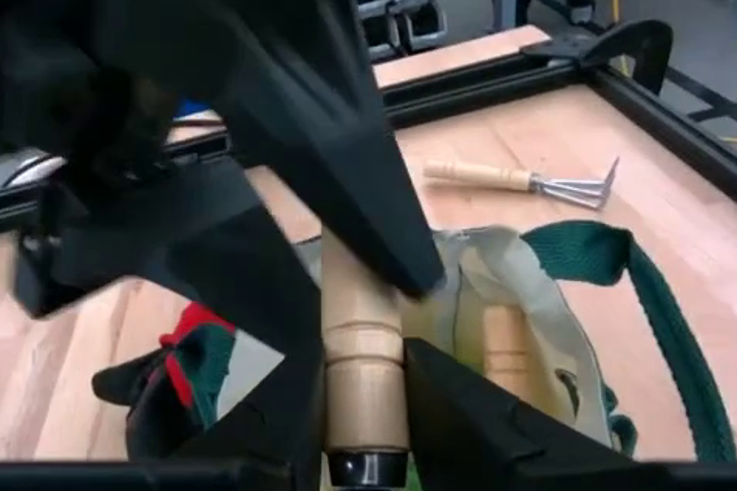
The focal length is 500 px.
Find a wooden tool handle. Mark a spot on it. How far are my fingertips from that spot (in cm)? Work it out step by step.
Where the fingertips would meet: pixel (361, 359), depth: about 10.9 cm
Wooden tool handle: pixel (485, 176), depth: about 43.6 cm
Forward = object depth - fingertip depth = 43.6 - 10.9 = 32.7 cm
Right of the fingertips: about 14.1 cm
Down from the fingertips: about -10.3 cm
Total distance = sqrt(forward^2 + right^2 + down^2) = sqrt(32.7^2 + 14.1^2 + (-10.3)^2) = 37.1 cm
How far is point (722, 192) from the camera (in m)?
0.378
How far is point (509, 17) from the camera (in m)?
2.260
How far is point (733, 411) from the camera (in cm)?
26.7
